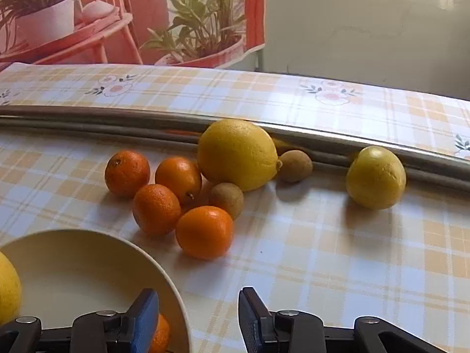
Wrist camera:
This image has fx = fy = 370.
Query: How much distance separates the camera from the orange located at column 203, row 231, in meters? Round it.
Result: Somewhere near 0.24 m.
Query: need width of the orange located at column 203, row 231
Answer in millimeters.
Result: I'd estimate 38 mm.
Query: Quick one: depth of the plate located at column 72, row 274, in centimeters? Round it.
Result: Roughly 25 cm.
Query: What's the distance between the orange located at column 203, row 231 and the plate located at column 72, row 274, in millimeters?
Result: Estimated: 100 mm.
